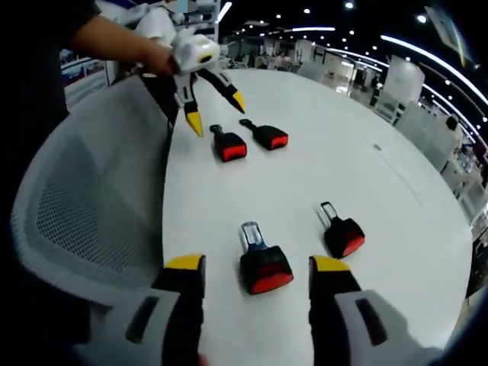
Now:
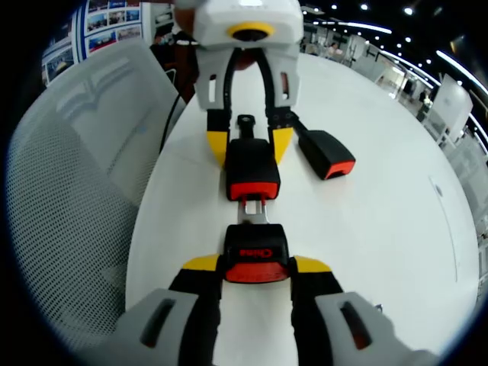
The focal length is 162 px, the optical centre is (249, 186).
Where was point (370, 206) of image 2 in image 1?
[306, 159]
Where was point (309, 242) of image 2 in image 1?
[268, 178]
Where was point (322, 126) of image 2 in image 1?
[267, 123]
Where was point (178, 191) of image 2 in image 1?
[188, 170]
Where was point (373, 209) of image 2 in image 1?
[308, 160]
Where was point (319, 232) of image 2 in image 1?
[273, 173]
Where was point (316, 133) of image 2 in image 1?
[262, 127]
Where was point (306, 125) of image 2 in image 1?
[257, 125]
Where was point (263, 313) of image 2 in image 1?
[254, 215]
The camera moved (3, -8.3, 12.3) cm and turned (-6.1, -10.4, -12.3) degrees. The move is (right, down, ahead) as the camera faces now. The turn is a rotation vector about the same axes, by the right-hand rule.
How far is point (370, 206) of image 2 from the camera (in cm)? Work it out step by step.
Match in image 1: (306, 159)
Lens distortion: too large to triangulate
Estimated depth ≈ 16.6 cm
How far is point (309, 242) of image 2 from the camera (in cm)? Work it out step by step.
Match in image 1: (268, 178)
Lens distortion: too large to triangulate
Estimated depth ≈ 14.1 cm
